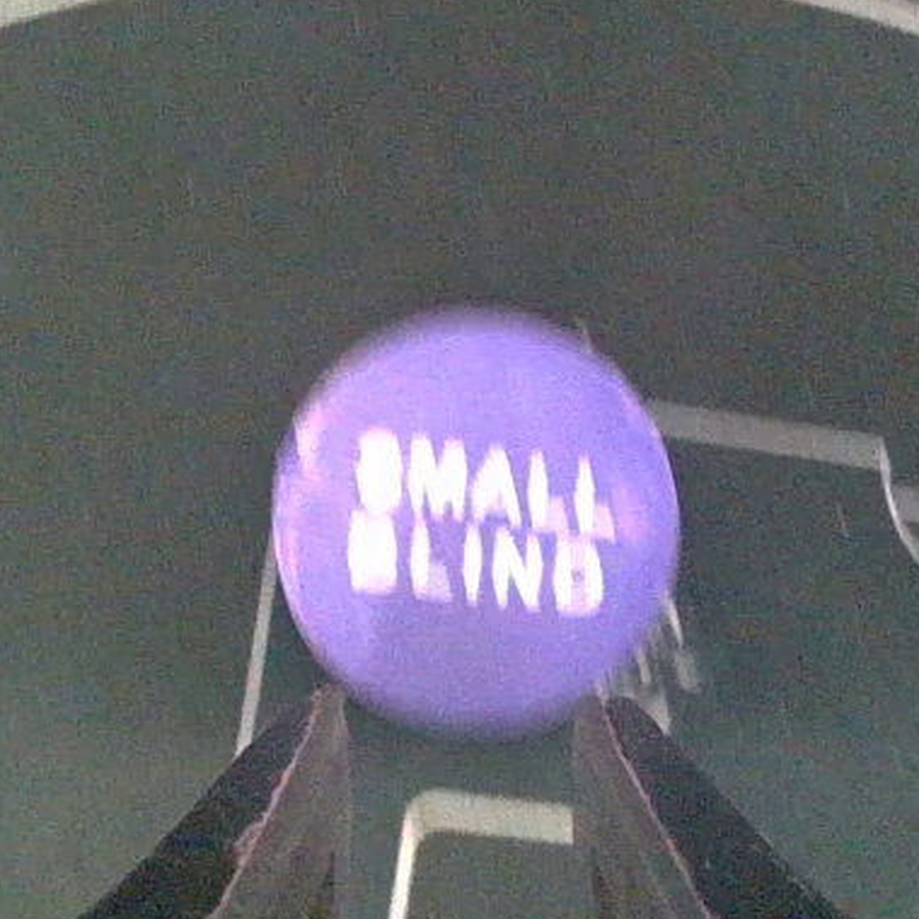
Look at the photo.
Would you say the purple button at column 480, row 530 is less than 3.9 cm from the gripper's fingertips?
Yes

